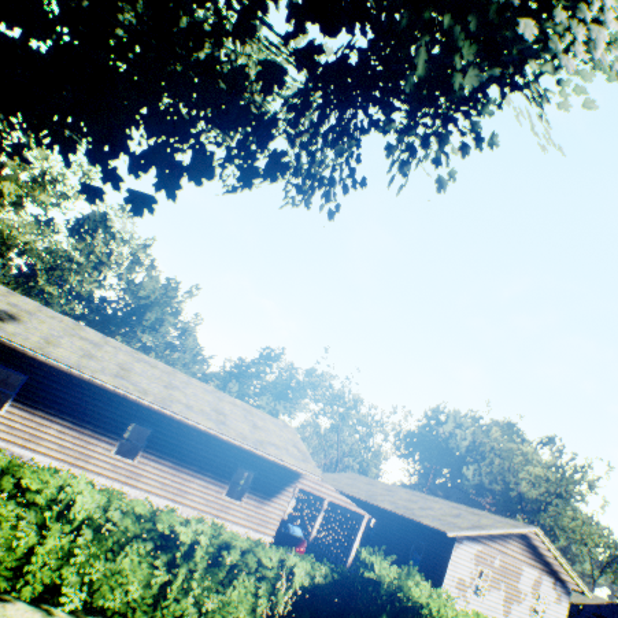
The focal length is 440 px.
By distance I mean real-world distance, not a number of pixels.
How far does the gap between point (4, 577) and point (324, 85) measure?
11150 mm

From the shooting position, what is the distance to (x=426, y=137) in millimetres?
8387

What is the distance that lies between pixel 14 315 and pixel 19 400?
3.83 meters

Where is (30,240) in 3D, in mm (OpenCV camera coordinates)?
(-32845, -7708, 58047)

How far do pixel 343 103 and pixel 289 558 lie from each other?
10.1 meters

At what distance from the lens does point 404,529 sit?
2473 cm

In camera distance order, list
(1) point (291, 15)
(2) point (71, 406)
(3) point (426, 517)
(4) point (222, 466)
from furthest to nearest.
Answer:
(3) point (426, 517) → (4) point (222, 466) → (2) point (71, 406) → (1) point (291, 15)

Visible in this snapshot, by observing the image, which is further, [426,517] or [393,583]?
[426,517]

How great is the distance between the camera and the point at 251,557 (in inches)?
381

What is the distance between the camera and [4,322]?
59.8ft

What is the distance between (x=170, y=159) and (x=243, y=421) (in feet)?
48.7

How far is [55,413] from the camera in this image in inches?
711

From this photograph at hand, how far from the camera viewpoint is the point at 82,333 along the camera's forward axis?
73.0ft

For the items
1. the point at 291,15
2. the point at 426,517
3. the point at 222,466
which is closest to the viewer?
the point at 291,15

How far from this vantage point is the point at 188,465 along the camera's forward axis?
1945 centimetres

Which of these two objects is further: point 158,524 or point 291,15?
point 291,15

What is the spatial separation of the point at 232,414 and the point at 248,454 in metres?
2.64

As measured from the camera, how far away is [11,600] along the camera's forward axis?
8302 millimetres

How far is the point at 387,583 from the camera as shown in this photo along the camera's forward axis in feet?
30.4

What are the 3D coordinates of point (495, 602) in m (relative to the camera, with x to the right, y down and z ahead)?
(10.12, 15.96, 21.37)

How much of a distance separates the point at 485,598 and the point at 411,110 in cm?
2419

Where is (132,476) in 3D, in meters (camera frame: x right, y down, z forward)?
(-7.21, 7.04, 18.56)
